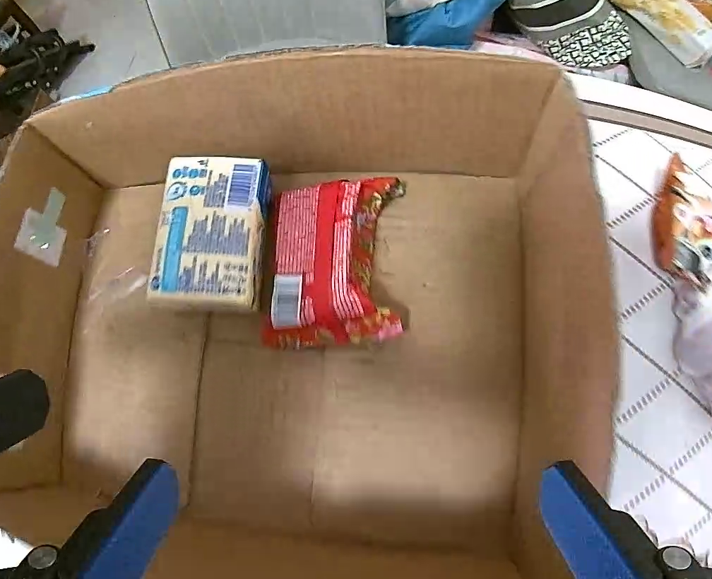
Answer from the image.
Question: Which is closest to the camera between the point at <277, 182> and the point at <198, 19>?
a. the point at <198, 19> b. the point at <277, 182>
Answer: b. the point at <277, 182>

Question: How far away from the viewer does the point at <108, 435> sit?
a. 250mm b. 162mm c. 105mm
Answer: a. 250mm

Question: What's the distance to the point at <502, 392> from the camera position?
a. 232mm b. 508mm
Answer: a. 232mm

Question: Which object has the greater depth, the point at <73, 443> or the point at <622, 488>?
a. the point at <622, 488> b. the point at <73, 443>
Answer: b. the point at <73, 443>

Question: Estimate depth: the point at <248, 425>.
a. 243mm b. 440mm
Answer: a. 243mm

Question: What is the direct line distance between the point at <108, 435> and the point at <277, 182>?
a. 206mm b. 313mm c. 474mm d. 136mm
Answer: a. 206mm

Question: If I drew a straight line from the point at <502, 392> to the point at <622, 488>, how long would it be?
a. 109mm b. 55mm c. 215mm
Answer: a. 109mm

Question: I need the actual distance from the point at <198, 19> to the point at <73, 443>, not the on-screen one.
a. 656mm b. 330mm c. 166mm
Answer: a. 656mm

